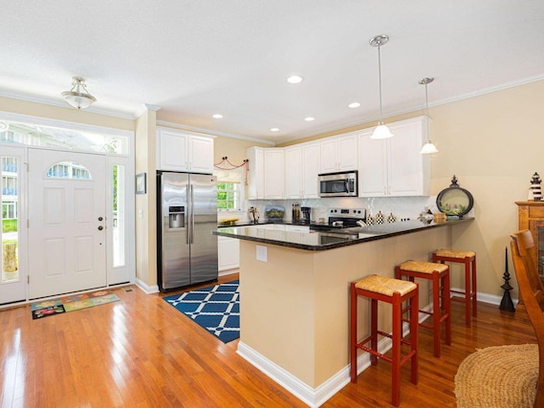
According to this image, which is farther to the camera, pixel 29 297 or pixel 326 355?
pixel 29 297

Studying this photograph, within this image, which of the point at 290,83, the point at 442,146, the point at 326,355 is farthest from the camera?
the point at 442,146

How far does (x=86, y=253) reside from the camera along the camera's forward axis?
161 inches

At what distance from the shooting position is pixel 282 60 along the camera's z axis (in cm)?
278

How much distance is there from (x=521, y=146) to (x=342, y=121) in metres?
2.40

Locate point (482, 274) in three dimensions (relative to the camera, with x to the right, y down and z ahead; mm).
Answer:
(2655, 893, 3691)

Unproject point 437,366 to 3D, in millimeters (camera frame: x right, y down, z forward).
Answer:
(1280, 1259, 2260)

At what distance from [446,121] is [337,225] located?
7.09 ft

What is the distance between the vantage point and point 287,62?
281 cm

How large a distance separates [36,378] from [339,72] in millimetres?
3745

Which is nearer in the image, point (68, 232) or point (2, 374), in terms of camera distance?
point (2, 374)

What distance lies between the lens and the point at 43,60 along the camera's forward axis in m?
2.73

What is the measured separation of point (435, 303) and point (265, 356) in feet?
4.59

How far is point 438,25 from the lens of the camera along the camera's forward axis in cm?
226

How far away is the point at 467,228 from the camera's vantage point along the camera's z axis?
148 inches

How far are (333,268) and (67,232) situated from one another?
12.4 ft

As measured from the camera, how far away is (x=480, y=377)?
211cm

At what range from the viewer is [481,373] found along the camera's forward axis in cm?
216

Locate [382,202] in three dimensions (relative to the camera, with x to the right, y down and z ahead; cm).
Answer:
(177, -3, 465)

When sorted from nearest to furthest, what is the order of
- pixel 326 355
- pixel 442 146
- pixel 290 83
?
pixel 326 355 < pixel 290 83 < pixel 442 146

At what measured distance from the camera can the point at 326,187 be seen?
499cm

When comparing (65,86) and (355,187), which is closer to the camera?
(65,86)

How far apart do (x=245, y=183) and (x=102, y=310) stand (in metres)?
3.33
